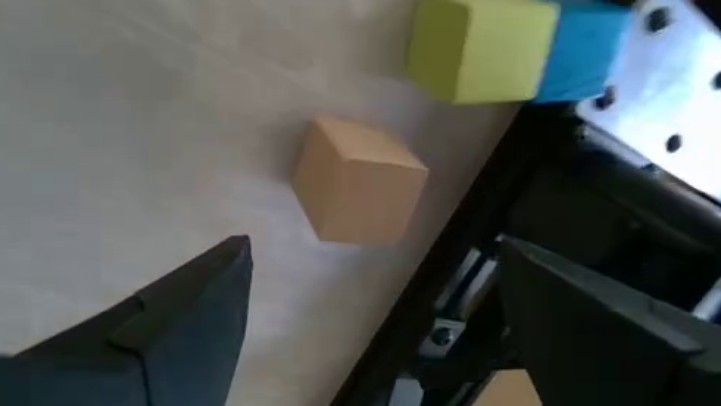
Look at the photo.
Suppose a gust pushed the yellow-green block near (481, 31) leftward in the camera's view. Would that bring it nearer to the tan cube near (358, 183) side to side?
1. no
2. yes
2. yes

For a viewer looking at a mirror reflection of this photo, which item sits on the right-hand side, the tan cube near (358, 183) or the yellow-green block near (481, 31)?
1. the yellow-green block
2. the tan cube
2. the tan cube

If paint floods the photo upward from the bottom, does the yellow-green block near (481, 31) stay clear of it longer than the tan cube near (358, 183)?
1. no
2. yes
2. yes

